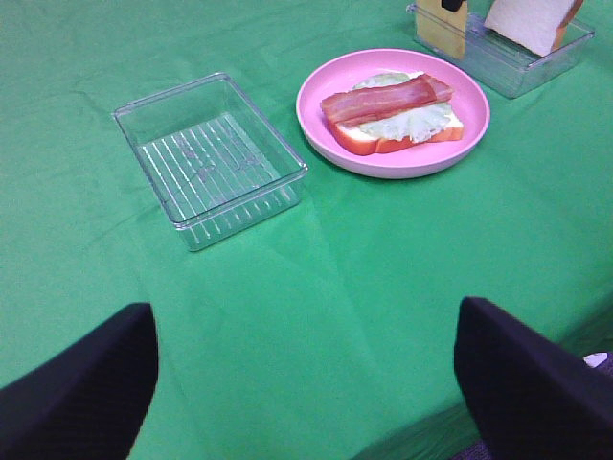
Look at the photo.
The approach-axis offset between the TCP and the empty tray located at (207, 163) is 40 cm.
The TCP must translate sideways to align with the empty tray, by 10 cm left.
